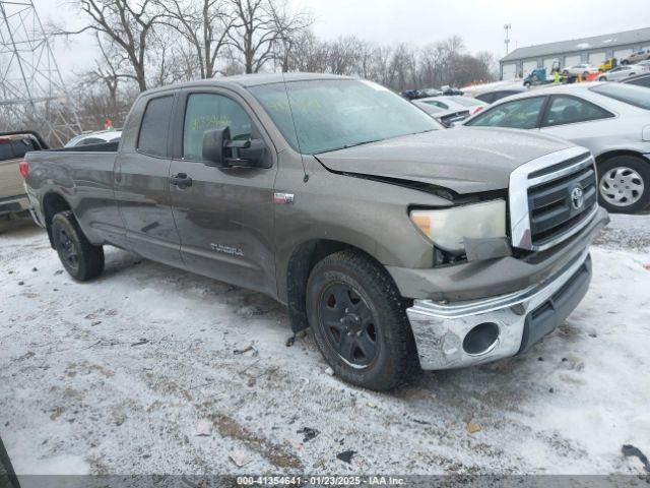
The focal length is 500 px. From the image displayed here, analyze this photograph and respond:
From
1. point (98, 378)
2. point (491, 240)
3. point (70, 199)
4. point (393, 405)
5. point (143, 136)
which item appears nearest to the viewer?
point (491, 240)

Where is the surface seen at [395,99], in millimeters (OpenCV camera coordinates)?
(608, -1246, 4285)

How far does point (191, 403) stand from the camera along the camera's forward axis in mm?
3156

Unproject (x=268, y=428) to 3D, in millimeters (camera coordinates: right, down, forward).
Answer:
(-323, 1057, 2854)

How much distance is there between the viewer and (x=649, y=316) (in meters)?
3.58

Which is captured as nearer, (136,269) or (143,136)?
(143,136)

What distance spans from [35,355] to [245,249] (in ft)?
6.66

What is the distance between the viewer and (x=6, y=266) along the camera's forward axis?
6.87m

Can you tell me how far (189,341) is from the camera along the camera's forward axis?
157 inches

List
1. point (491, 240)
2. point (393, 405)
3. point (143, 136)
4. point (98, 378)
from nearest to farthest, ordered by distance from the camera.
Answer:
1. point (491, 240)
2. point (393, 405)
3. point (98, 378)
4. point (143, 136)

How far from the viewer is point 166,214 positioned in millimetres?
4141

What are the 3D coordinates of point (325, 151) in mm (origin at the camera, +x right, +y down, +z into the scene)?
(3, -588, 3182)

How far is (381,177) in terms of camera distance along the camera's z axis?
8.96ft

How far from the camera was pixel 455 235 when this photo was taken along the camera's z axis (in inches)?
97.7

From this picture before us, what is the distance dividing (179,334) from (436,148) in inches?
102

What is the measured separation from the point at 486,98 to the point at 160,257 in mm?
15242

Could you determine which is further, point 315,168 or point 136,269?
point 136,269

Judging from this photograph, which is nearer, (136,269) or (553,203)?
(553,203)

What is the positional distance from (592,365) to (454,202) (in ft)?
4.91

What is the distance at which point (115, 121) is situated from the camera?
2992 centimetres

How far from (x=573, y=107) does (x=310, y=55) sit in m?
32.7

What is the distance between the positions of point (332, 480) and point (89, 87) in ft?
113

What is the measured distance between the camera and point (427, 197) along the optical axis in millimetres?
2539
